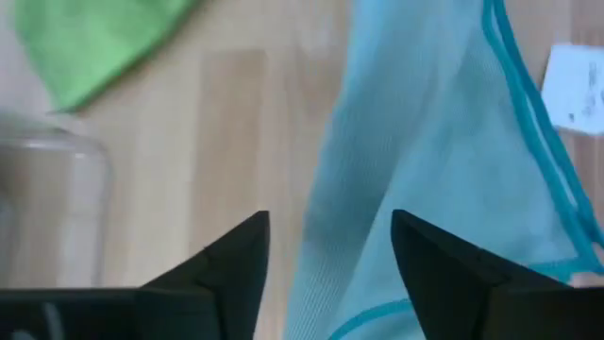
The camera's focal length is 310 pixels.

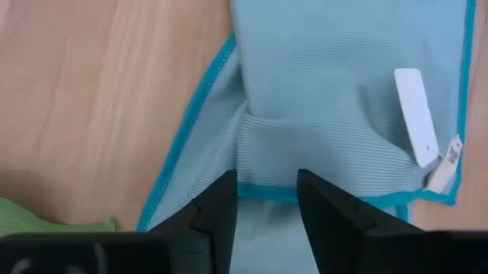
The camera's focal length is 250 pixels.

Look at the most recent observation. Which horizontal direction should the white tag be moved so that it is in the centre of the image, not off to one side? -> Left
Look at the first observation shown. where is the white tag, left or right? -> Right
